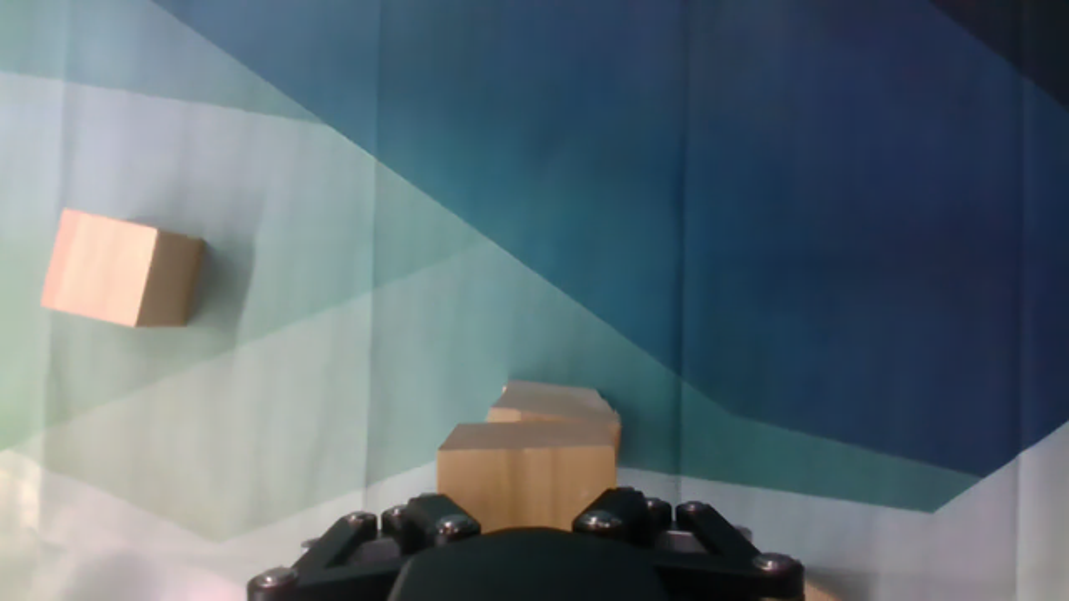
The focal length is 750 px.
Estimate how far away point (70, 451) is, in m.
0.501
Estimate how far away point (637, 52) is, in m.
0.504
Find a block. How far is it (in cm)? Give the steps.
Position in the image: (121, 281)
Edges: (112, 321), (133, 224)
Apparent size = √((133 − 112)² + (321 − 224)²) = 99 px
True size ≈ 5.8 cm
Distance from the camera = focal length × true size ÷ apparent size = 750 × 5.8 ÷ 99 = 43.9 cm
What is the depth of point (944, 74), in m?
0.498
